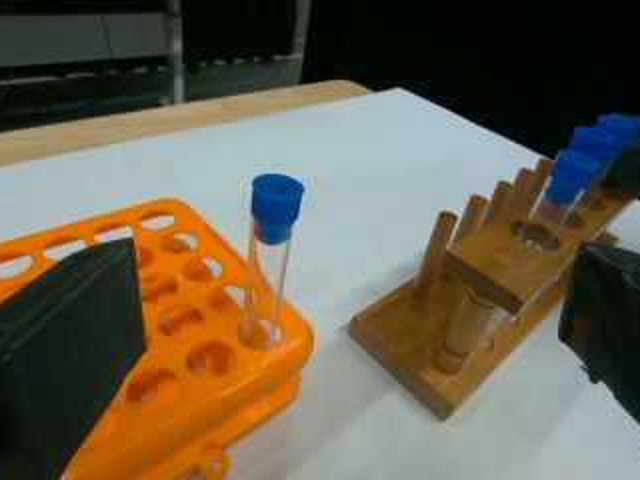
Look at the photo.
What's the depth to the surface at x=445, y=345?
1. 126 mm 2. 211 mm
2
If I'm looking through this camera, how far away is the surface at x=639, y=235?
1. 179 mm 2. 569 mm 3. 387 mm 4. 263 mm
3
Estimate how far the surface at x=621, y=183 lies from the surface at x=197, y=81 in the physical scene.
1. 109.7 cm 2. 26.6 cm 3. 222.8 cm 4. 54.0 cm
3
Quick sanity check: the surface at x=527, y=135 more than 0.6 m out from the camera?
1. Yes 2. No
1
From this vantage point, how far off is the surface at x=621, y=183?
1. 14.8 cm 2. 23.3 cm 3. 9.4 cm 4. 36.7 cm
2
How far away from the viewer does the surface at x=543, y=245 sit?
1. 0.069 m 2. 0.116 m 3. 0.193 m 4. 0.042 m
3
